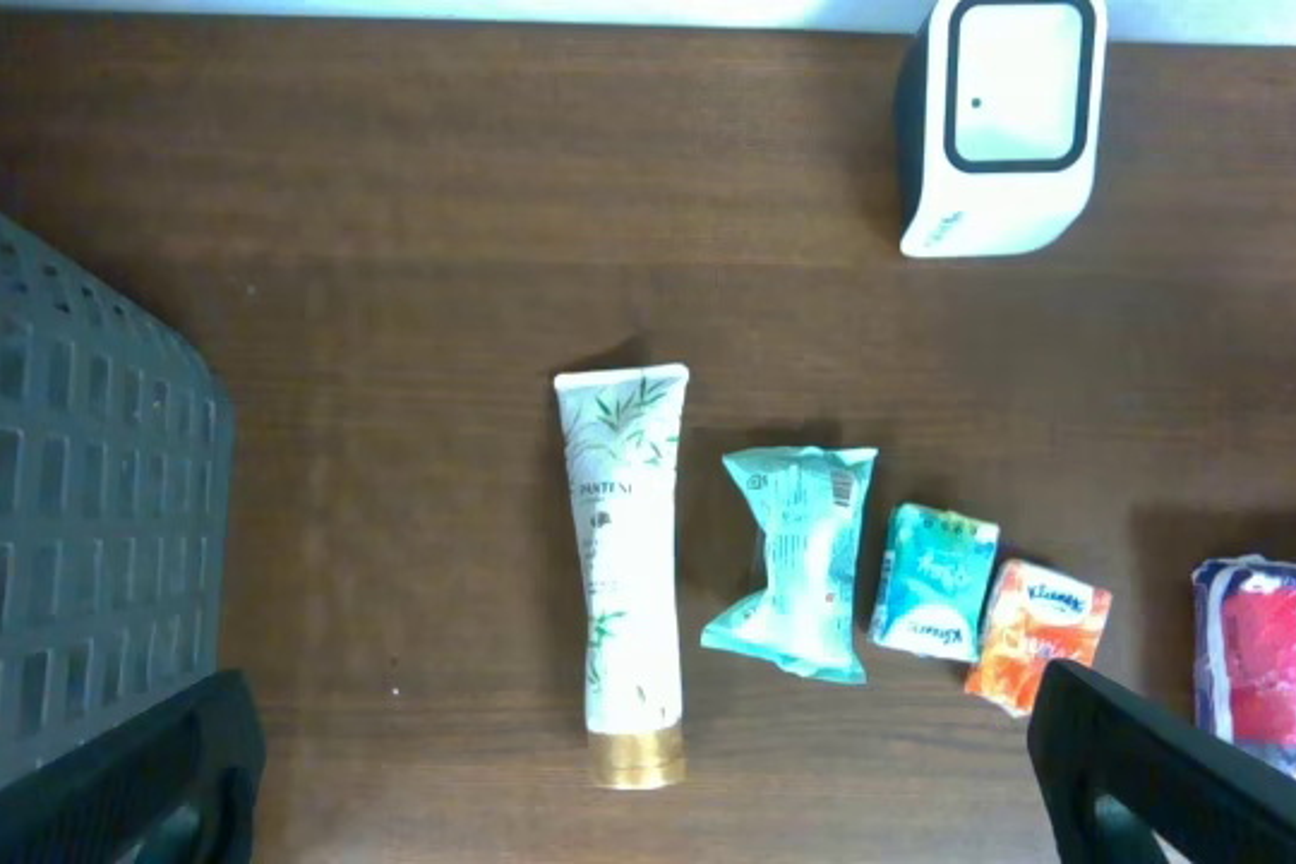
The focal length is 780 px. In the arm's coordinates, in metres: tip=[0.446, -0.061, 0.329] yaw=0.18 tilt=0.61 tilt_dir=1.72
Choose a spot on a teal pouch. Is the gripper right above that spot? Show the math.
Teal pouch: pixel (786, 625)
Going straight down, the gripper lands at: (636, 590)
Gap right in the picture ≈ 0.073 m
Gap up in the picture ≈ -0.015 m
Picture right, in the arm's axes = (cos(yaw), sin(yaw)) = (cos(0.18), sin(0.18)) = (0.984, 0.179)
Picture up, in the arm's axes = (-sin(yaw), cos(yaw)) = (-0.179, 0.984)
Move = gap right * picture right + gap up * picture up = 0.073 * (0.984, 0.179) + (-0.015) * (-0.179, 0.984) = (0.075, -0.002) m
Target = tip + move = (0.446, -0.061) + (0.075, -0.002) = (0.521, -0.063) m
Distance to move = sqrt(0.075^2 + (-0.002)^2) = 0.075 m
Lined up (within 0.02 m)? 0.075 >= 0.02, so no
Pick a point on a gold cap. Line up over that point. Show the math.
Gold cap: pixel (637, 759)
Going straight down, the gripper lands at: (636, 590)
Gap right in the picture ≈ 0.002 m
Gap up in the picture ≈ -0.081 m
Picture right, in the arm's axes = (cos(yaw), sin(yaw)) = (cos(0.18), sin(0.18)) = (0.984, 0.179)
Picture up, in the arm's axes = (-sin(yaw), cos(yaw)) = (-0.179, 0.984)
Move = gap right * picture right + gap up * picture up = 0.002 * (0.984, 0.179) + (-0.081) * (-0.179, 0.984) = (0.016, -0.079) m
Target = tip + move = (0.446, -0.061) + (0.016, -0.079) = (0.462, -0.140) m
Distance to move = sqrt(0.016^2 + (-0.079)^2) = 0.081 m
Lined up already (within 0.02 m)? 0.081 >= 0.02, so no
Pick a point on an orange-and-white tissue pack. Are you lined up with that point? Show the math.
Orange-and-white tissue pack: pixel (1047, 610)
Going straight down, the gripper lands at: (636, 590)
Gap right in the picture ≈ 0.217 m
Gap up in the picture ≈ -0.009 m
Picture right, in the arm's axes = (cos(yaw), sin(yaw)) = (cos(0.18), sin(0.18)) = (0.984, 0.179)
Picture up, in the arm's axes = (-sin(yaw), cos(yaw)) = (-0.179, 0.984)
Move = gap right * picture right + gap up * picture up = 0.217 * (0.984, 0.179) + (-0.009) * (-0.179, 0.984) = (0.215, 0.030) m
Target = tip + move = (0.446, -0.061) + (0.215, 0.030) = (0.661, -0.031) m
Distance to move = sqrt(0.215^2 + 0.030^2) = 0.217 m
Lined up (within 0.02 m)? 0.217 >= 0.02, so no
